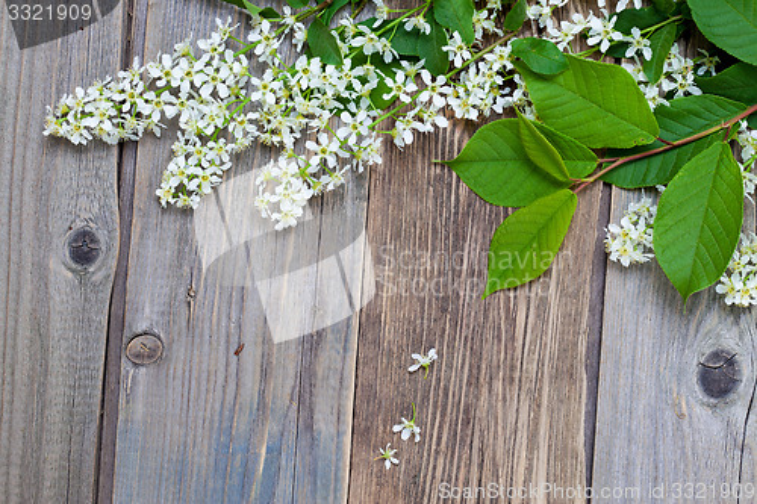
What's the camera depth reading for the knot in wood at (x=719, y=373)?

36.3 cm.

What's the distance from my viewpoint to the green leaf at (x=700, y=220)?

33.7 cm.

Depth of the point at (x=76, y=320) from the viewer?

36.1 cm.

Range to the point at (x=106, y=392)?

36.2 cm.

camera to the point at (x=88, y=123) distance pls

34.9 cm.

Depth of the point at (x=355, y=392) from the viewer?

36.3 cm.

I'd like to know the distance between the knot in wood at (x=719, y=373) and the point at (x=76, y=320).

29.3 cm.

